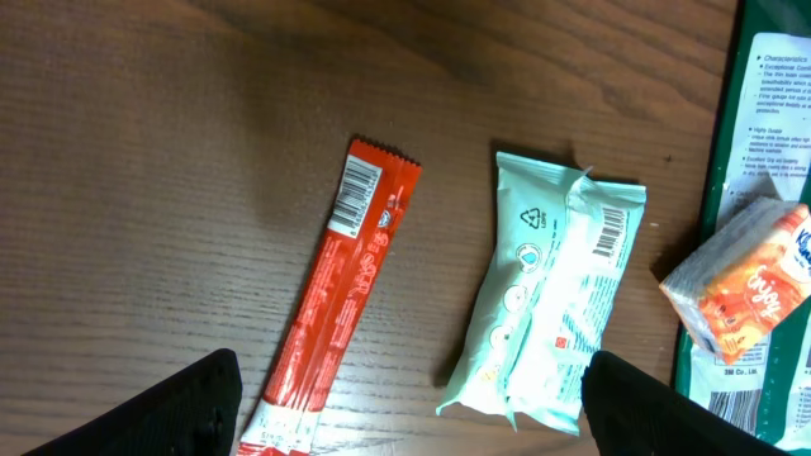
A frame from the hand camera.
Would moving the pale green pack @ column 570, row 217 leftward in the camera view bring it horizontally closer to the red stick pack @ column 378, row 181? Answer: yes
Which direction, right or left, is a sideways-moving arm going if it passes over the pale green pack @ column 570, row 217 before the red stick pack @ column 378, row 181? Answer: left
